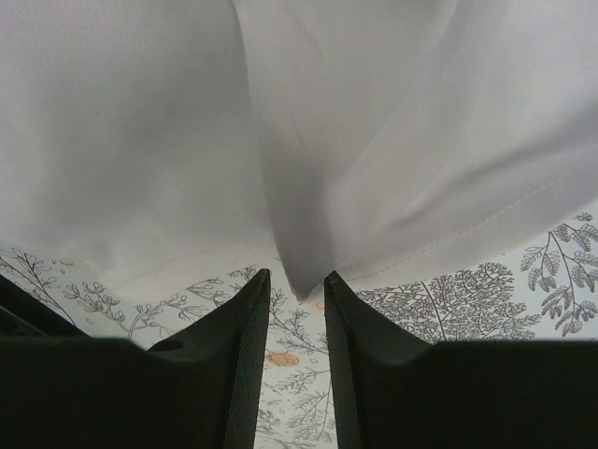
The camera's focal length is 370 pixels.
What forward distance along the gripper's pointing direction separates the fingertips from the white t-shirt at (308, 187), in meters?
approximately 0.026 meters

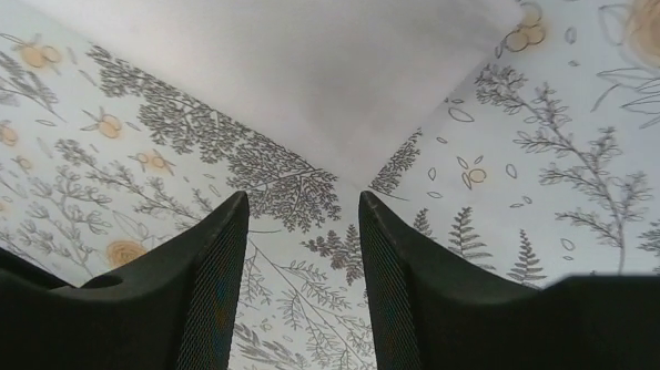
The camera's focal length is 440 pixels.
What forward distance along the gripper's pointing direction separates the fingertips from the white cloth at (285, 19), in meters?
approximately 0.067 meters

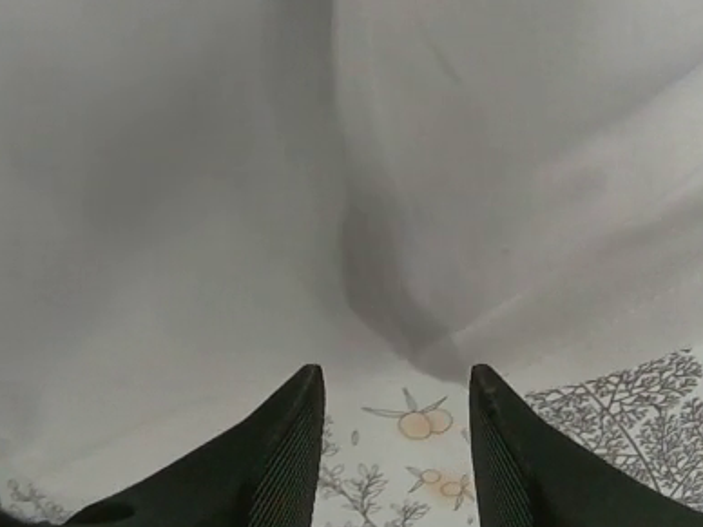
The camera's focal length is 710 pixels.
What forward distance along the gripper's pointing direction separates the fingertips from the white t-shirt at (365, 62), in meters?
approximately 0.042 meters

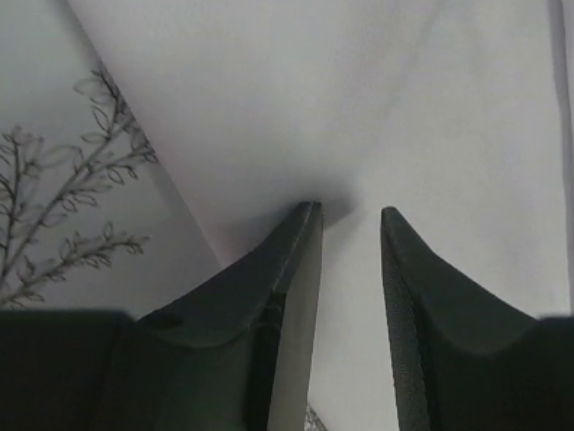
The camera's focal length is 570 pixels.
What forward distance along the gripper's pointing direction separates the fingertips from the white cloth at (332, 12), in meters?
approximately 0.027 meters

